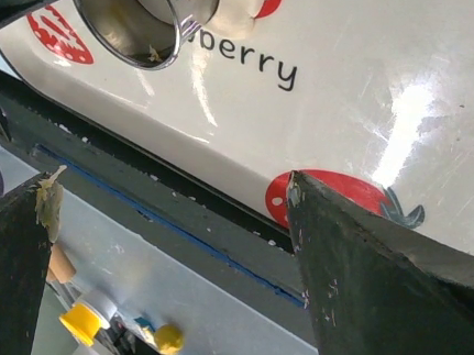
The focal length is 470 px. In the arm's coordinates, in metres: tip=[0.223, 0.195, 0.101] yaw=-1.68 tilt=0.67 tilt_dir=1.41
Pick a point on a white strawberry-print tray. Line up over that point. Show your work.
White strawberry-print tray: at (427, 78)
Spot straight below the gripper: (304, 38)
Gap right in the picture ~ 0.049 m
Gap up in the picture ~ 0.006 m, after correcting for the viewing angle (in raw pixels, the point is below the landing spot)
Picture right, in the arm's axes = (cos(yaw), sin(yaw)) = (cos(-1.68), sin(-1.68)) = (-0.109, -0.994)
Picture up, in the arm's axes = (-sin(yaw), cos(yaw)) = (0.994, -0.109)
Move = gap right * picture right + gap up * picture up = 0.049 * (-0.109, -0.994) + 0.006 * (0.994, -0.109) = (0.001, -0.049) m
Goal = tip + move = (0.223, 0.195) + (0.001, -0.049) = (0.224, 0.146) m
Length of the move = sqrt(0.001**2 + (-0.049)**2) = 0.049 m
Lined up before the move (within 0.02 m)? 0.049 >= 0.02, so no
